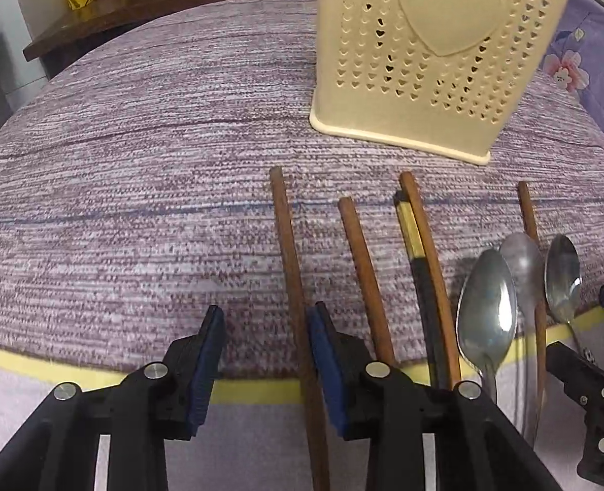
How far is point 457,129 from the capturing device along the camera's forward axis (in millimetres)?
173

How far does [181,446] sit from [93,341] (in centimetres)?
6.3

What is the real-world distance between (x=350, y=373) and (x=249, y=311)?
0.062 m

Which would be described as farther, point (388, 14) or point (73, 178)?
point (73, 178)

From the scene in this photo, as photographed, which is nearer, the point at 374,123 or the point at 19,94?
the point at 374,123

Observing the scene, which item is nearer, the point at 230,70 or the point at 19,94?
the point at 230,70

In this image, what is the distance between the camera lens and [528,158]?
0.663ft

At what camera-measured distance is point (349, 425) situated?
6.6 centimetres

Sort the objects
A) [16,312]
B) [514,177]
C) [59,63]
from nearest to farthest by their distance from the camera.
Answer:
[16,312] → [514,177] → [59,63]

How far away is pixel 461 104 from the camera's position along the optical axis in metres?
0.155

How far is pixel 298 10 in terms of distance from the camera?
33.3cm

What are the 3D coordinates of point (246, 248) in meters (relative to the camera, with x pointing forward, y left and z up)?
(0.146, 0.026, -0.001)

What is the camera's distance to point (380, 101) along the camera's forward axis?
0.168 m

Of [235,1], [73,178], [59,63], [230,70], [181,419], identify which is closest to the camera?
[181,419]

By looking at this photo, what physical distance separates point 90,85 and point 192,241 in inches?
9.49

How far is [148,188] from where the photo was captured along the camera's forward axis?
162 mm

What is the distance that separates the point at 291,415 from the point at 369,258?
0.256 feet

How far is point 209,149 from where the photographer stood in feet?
0.591

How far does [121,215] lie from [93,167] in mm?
57

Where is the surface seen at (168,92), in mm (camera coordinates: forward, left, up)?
(216, 107, 126)

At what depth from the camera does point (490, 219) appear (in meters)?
0.166

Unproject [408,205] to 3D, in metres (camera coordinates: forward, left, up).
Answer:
(0.158, -0.057, 0.020)

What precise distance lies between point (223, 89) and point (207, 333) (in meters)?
0.196
